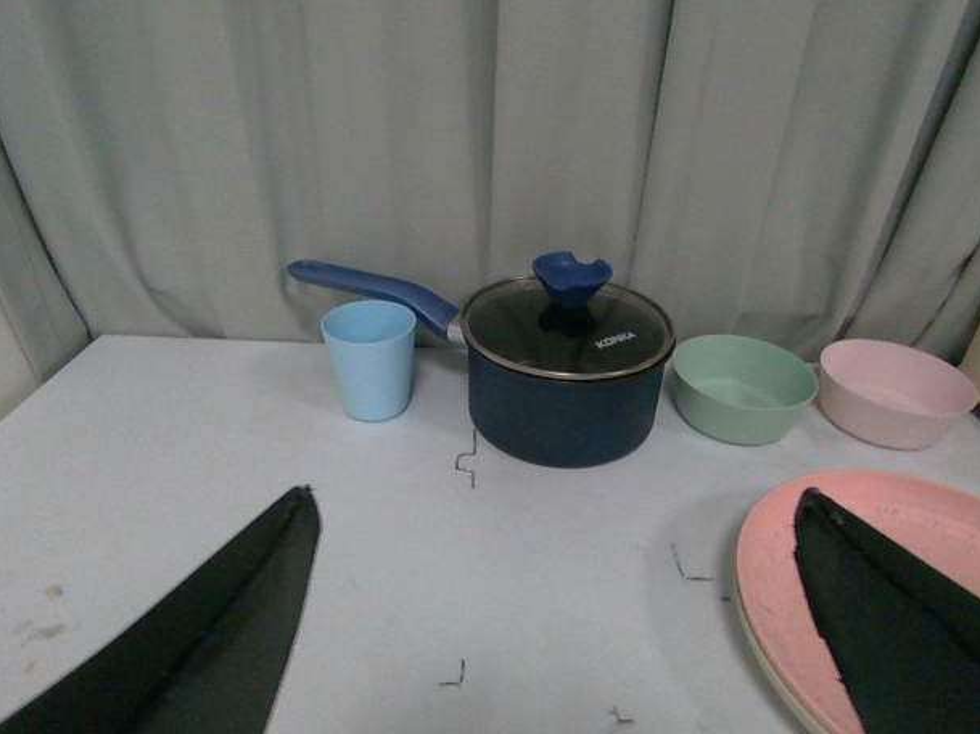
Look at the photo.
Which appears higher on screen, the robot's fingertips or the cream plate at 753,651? the robot's fingertips
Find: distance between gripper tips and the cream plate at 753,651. about 337 mm
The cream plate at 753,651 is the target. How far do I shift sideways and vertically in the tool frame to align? right: 147 mm and down: 260 mm
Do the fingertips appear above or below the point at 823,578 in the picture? above
